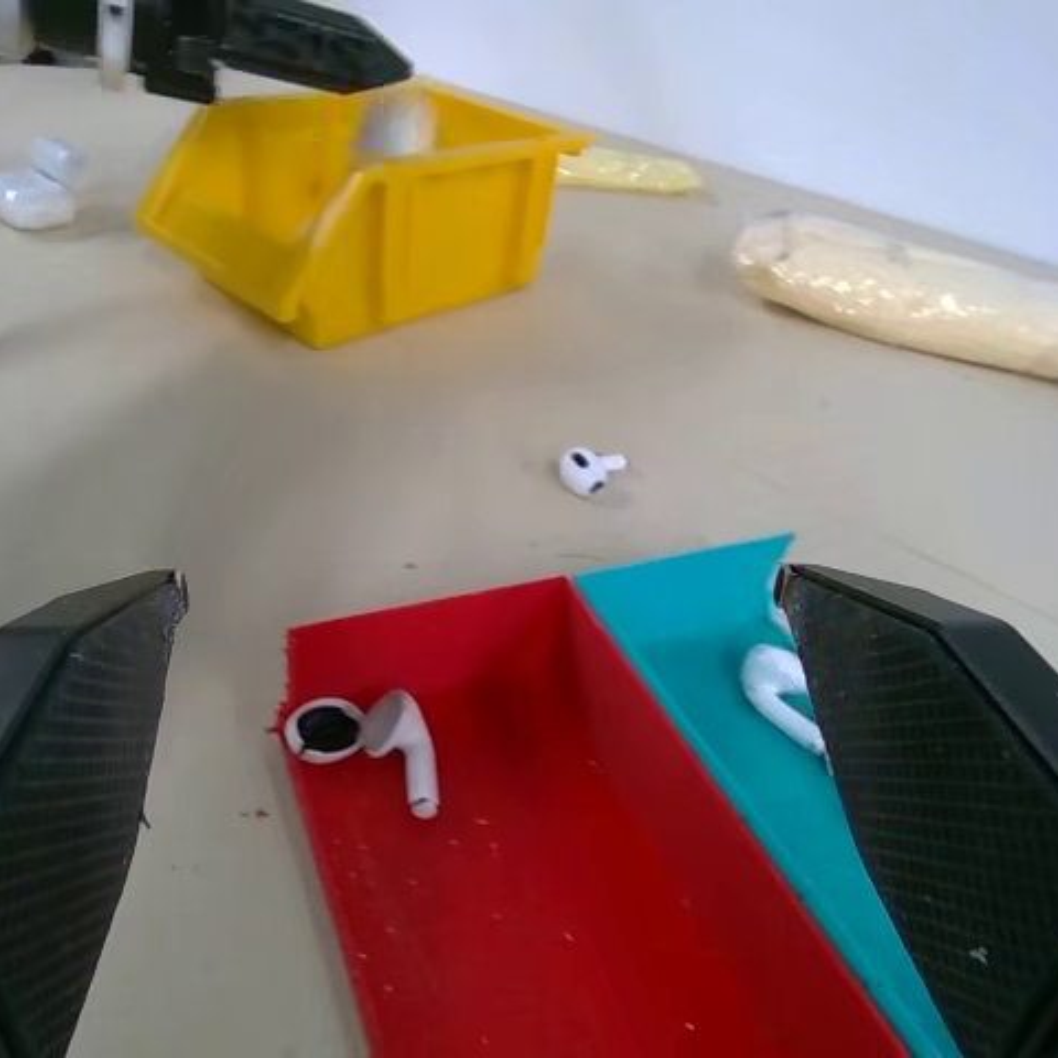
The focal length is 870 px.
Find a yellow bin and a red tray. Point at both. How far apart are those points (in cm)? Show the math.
Yellow bin: at (344, 252), depth ≈ 36.5 cm
Red tray: at (589, 904), depth ≈ 19.7 cm
Gap in the image plane ≈ 21.5 cm
Depth gap = 36.5 - 19.7 = 16.8 cm
Distance = sqrt(gap in the image plane^2 + depth gap^2) = sqrt(21.5^2 + 16.8^2) = 27.3 cm
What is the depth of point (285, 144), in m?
0.445
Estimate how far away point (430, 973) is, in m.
0.182
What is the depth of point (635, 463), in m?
0.355
